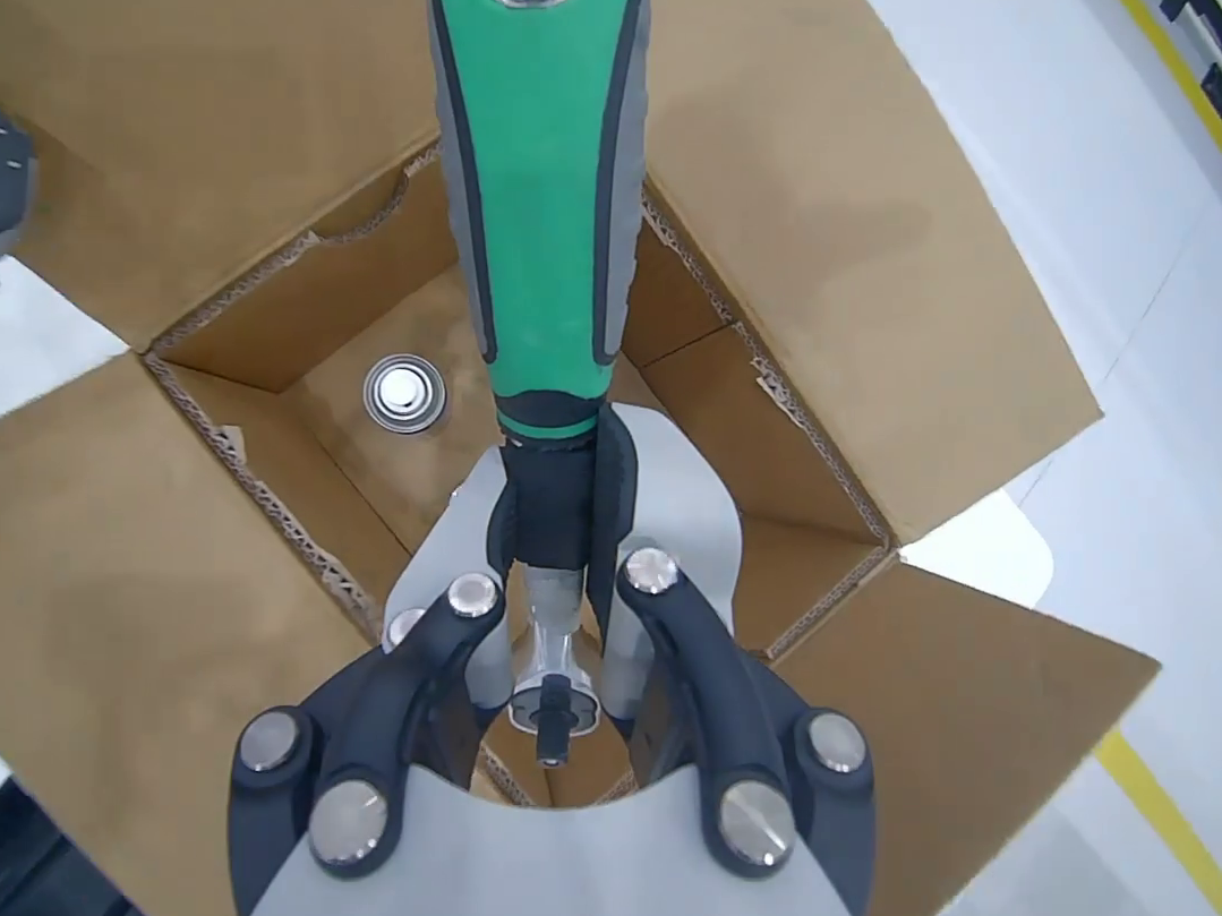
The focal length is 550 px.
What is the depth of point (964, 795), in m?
0.178
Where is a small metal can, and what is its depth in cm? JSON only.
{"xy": [403, 392], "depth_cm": 29.2}
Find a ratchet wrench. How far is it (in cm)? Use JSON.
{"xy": [538, 164], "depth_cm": 7.2}
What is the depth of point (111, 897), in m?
0.414
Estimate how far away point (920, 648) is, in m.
0.236
